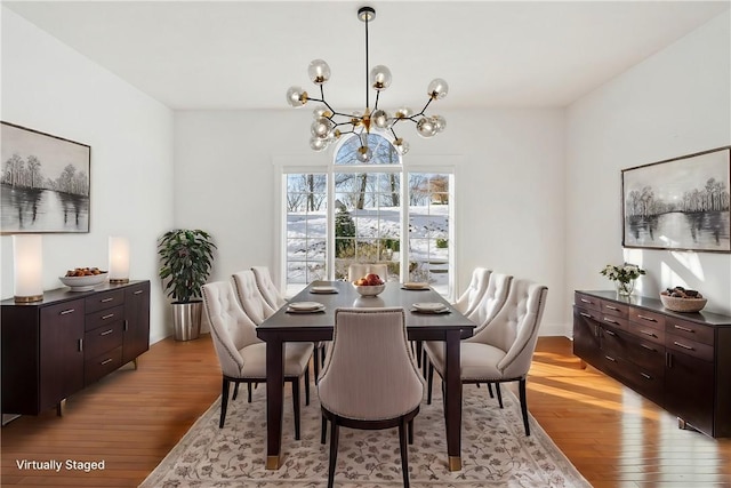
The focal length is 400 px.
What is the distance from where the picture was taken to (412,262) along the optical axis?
5.45 metres

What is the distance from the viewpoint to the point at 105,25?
10.4 feet

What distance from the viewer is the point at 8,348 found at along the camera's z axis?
2.64 metres

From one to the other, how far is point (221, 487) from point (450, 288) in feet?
12.7

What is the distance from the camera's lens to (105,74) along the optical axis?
4.06 metres

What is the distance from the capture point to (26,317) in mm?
2654

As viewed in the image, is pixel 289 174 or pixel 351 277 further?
pixel 289 174

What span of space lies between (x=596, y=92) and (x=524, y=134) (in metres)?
0.94

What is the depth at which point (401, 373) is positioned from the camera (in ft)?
6.47

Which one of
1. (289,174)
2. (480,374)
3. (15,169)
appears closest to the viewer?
(480,374)

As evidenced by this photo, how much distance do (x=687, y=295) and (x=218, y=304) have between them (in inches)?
131

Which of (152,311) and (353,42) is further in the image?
(152,311)

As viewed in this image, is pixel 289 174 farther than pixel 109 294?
Yes

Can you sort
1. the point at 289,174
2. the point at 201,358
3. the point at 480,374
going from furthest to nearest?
the point at 289,174, the point at 201,358, the point at 480,374

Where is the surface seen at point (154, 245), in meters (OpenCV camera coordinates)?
(-2.60, 0.01, 4.99)

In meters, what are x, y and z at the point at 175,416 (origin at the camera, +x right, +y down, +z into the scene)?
(-1.38, 1.25, 2.93)

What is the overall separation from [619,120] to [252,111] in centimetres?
433

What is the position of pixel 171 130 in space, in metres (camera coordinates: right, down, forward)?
(-2.57, -1.50, 5.37)

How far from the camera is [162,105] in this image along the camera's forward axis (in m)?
5.14

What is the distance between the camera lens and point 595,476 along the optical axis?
7.25ft

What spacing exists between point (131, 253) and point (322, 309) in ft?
10.1

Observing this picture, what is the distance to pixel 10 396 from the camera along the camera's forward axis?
8.69 ft

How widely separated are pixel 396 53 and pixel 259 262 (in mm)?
3120
